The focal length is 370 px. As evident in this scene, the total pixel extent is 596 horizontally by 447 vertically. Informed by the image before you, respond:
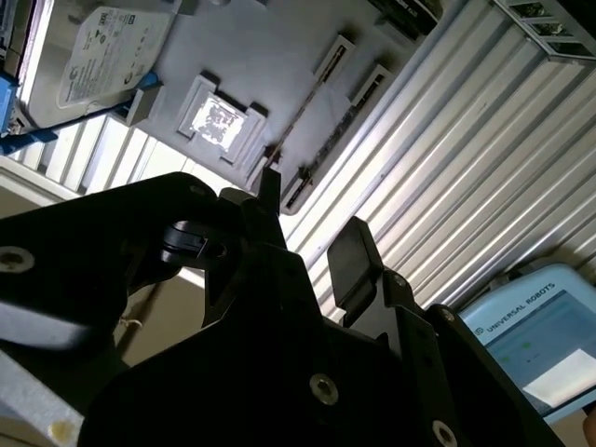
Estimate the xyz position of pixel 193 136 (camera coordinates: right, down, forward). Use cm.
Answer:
(-9.1, -7.6, 32.1)

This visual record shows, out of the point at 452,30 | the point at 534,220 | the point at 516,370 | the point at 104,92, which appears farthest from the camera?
the point at 516,370

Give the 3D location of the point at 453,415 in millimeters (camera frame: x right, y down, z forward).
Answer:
(29, 36, 69)

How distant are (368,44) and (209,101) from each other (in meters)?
0.136

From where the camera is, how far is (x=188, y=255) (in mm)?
100

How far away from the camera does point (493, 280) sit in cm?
38.7

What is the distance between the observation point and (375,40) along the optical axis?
0.938 ft

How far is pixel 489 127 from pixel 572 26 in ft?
0.502

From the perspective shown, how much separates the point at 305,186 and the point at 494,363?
24.3 centimetres

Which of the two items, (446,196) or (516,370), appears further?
(516,370)

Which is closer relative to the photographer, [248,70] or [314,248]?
[248,70]

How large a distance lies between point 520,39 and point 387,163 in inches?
5.49

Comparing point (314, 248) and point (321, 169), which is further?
point (314, 248)

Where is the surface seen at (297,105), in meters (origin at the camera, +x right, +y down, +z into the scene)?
(0.000, -0.099, 0.311)

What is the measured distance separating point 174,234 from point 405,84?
272 mm

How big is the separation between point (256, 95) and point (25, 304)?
0.908 ft

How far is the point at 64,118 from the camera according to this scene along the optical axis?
0.708ft

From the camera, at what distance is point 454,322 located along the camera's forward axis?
0.107 meters

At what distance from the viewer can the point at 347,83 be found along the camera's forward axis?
301mm

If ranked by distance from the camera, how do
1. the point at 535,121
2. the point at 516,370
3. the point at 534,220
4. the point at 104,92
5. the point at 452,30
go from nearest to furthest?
the point at 104,92
the point at 452,30
the point at 535,121
the point at 534,220
the point at 516,370

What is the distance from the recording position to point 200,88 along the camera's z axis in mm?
299

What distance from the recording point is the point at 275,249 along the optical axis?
9.8cm

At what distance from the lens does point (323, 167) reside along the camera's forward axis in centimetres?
33.6
